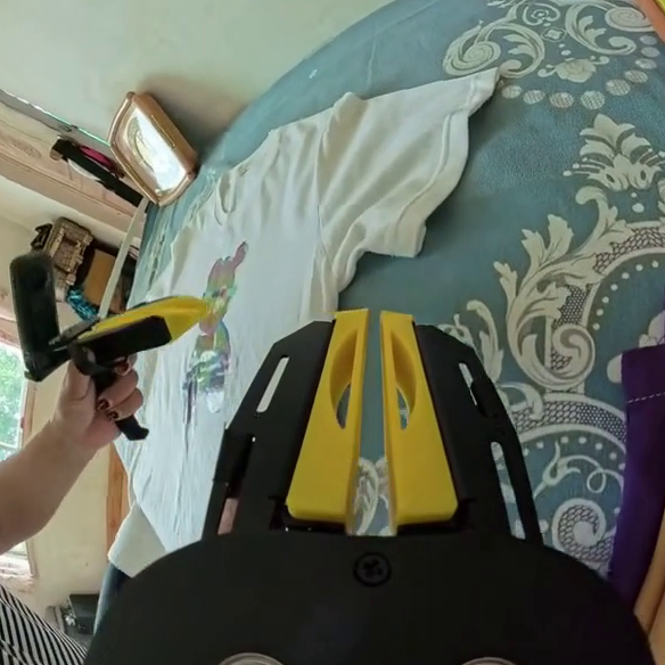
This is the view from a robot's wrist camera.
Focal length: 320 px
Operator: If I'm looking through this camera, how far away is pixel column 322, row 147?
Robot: 19.1 inches
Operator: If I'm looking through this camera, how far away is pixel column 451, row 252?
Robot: 10.8 inches
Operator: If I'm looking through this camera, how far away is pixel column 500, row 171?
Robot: 10.0 inches
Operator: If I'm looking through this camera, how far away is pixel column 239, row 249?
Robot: 24.0 inches
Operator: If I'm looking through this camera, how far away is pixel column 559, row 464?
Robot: 6.6 inches
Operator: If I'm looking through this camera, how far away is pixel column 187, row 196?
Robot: 46.9 inches
